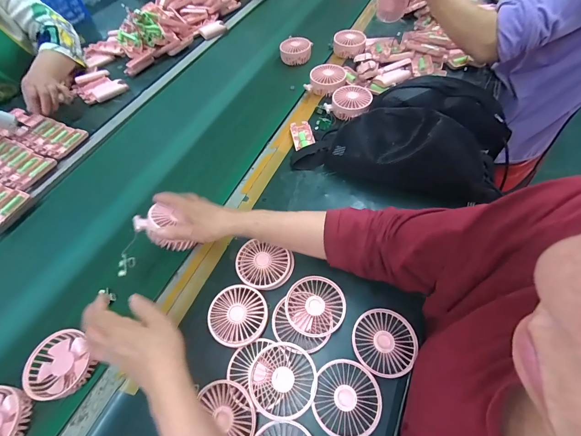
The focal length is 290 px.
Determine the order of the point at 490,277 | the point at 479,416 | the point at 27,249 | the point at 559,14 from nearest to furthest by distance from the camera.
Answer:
the point at 479,416, the point at 490,277, the point at 559,14, the point at 27,249

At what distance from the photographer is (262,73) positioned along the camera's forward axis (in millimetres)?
802

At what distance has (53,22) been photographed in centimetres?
82.5

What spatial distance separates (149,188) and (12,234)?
0.275 meters

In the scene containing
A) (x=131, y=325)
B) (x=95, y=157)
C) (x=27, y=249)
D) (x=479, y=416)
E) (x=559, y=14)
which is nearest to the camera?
(x=479, y=416)

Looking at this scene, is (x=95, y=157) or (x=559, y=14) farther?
(x=95, y=157)

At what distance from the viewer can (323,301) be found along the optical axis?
43.6cm

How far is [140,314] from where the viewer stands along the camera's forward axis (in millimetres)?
346

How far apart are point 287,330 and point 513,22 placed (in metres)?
0.669

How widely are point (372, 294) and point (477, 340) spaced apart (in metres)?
0.206

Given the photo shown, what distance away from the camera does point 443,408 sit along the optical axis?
0.245m

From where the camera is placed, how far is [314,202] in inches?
21.73

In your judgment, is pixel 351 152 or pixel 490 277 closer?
pixel 490 277

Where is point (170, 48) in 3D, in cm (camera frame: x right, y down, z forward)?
(-37.6, -53.1, 89.7)

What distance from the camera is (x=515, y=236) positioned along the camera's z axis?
222 mm

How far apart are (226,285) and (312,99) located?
0.494 meters

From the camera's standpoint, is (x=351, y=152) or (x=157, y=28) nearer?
(x=351, y=152)

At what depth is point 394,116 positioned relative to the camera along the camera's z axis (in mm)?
505

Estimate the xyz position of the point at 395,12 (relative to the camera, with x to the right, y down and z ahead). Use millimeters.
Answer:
(286, -562, 785)

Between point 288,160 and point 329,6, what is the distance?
0.900 metres

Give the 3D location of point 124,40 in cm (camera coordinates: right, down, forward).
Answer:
(-54.6, -58.0, 94.0)

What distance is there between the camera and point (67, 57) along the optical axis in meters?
0.835

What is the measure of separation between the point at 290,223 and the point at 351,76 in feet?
1.628
